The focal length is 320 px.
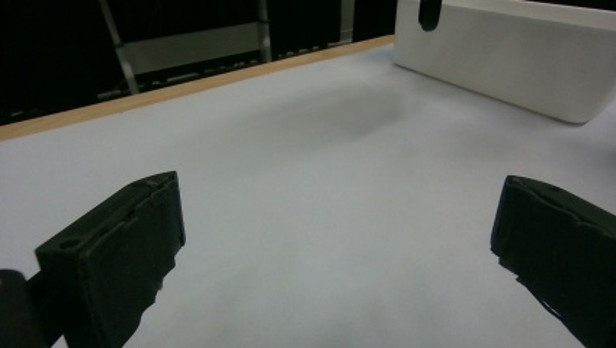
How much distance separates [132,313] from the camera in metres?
0.068

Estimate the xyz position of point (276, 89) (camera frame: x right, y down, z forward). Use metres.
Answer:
(-0.041, -0.112, 0.415)

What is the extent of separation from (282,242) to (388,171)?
0.116 meters

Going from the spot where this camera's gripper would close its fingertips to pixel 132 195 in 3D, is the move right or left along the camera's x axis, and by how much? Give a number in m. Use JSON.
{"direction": "left", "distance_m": 0.051}

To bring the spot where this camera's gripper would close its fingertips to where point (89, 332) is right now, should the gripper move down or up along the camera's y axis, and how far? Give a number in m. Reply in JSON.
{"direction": "down", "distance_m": 0.022}

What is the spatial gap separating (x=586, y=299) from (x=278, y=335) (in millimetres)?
132

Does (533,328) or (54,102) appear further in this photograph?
(54,102)

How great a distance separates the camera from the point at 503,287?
0.181 metres

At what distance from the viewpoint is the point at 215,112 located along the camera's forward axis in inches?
14.26

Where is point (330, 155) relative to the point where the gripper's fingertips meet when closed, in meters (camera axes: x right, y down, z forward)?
(0.011, -0.024, 0.176)

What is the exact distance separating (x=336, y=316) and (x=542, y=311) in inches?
4.43

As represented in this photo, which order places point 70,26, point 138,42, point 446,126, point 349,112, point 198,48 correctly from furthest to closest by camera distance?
point 198,48 > point 138,42 > point 70,26 > point 349,112 > point 446,126

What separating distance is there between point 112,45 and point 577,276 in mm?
1778

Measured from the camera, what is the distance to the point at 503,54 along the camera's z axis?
0.352m

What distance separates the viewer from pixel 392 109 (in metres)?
0.364

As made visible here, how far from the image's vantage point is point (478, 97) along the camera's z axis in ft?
1.272

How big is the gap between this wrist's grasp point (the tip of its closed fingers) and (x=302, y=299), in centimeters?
9.0

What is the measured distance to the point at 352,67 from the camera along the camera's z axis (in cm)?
48.1

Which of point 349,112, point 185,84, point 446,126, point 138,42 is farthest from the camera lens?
point 138,42

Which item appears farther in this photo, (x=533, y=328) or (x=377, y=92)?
(x=377, y=92)

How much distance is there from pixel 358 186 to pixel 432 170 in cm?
7.0

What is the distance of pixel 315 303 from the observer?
0.174m

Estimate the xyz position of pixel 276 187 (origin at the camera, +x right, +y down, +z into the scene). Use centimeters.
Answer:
(-2.5, 1.1, 25.3)

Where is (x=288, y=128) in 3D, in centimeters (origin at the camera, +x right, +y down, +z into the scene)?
(-2.0, -4.8, 33.0)

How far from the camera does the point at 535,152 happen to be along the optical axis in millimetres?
292

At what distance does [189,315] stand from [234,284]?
0.092 feet

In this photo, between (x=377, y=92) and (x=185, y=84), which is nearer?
(x=377, y=92)
